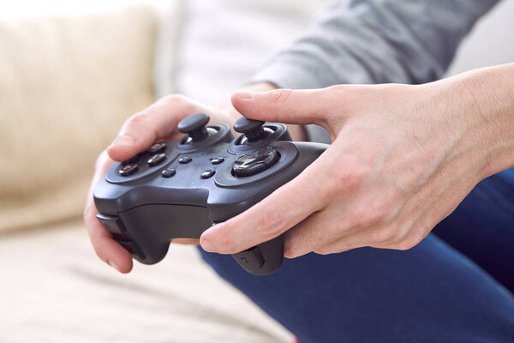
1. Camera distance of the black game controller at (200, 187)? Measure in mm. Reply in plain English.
The estimated depth of the black game controller at (200, 187) from the camera is 469 millimetres.
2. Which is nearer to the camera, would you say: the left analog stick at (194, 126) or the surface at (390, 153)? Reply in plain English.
Of the left analog stick at (194, 126) and the surface at (390, 153), the lower depth value goes to the surface at (390, 153).
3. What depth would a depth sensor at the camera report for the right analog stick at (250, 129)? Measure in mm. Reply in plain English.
The camera sees the right analog stick at (250, 129) at a depth of 481 millimetres.
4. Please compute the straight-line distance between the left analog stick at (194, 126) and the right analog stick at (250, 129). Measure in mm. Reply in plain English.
Between the left analog stick at (194, 126) and the right analog stick at (250, 129), the distance is 47 millimetres.
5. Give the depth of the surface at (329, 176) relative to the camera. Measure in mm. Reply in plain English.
The distance between the lens and the surface at (329, 176) is 432 millimetres.
